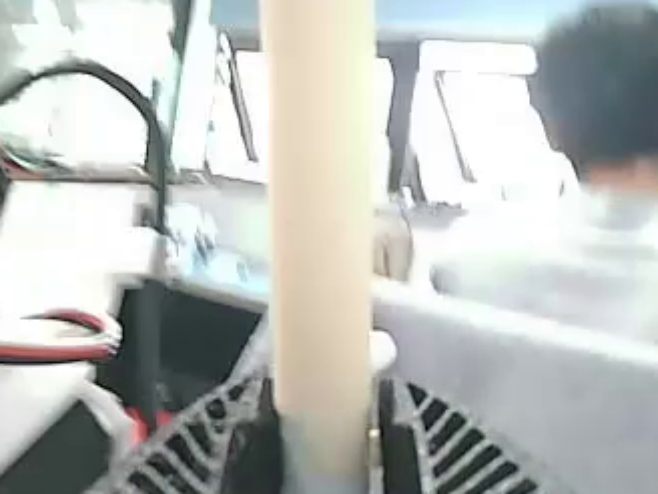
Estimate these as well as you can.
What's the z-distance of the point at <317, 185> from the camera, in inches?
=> 4.5 inches
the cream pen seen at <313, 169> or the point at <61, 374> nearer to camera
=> the cream pen seen at <313, 169>
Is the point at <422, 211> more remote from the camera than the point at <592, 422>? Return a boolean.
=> true
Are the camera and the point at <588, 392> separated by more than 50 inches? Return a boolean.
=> false
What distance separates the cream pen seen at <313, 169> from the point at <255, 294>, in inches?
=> 78.5 inches
